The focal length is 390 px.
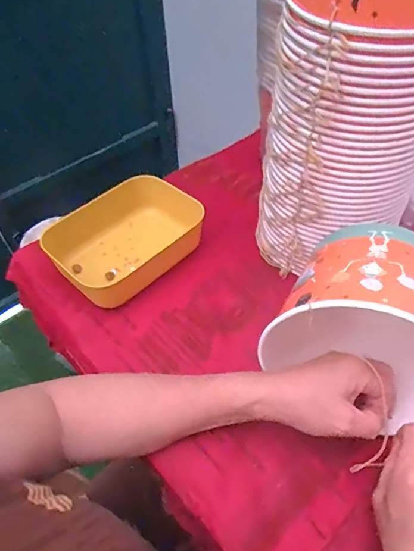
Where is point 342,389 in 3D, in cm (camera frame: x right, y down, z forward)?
(10.9, 9.3, 31.8)

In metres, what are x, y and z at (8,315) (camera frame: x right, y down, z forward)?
(-0.802, 0.163, 1.529)

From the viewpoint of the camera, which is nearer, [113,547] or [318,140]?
[113,547]

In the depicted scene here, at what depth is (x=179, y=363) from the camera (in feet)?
1.422

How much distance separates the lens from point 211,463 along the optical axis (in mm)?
353

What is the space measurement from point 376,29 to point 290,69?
0.077 metres

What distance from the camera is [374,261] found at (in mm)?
328

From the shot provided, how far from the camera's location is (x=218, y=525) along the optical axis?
32.4 centimetres

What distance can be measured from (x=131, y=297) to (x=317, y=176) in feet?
0.842

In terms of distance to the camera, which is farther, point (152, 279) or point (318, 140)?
point (152, 279)

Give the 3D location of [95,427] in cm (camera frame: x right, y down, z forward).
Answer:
(-9.8, 13.3, 33.1)

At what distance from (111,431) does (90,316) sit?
177mm

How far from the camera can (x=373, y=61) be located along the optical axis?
1.012 ft

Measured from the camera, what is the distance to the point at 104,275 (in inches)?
20.34

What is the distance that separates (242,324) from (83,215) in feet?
0.850

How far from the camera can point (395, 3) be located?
0.284 metres

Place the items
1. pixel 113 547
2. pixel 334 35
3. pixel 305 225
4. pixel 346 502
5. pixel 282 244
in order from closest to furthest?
pixel 113 547
pixel 334 35
pixel 346 502
pixel 305 225
pixel 282 244

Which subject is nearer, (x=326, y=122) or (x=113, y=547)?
(x=113, y=547)

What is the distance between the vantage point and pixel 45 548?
22.9 cm

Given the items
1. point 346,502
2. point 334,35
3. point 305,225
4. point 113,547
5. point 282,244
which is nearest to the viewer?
point 113,547

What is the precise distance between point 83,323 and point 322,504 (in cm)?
32.0

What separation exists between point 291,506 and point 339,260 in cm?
21.9

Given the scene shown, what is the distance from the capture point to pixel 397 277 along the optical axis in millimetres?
313
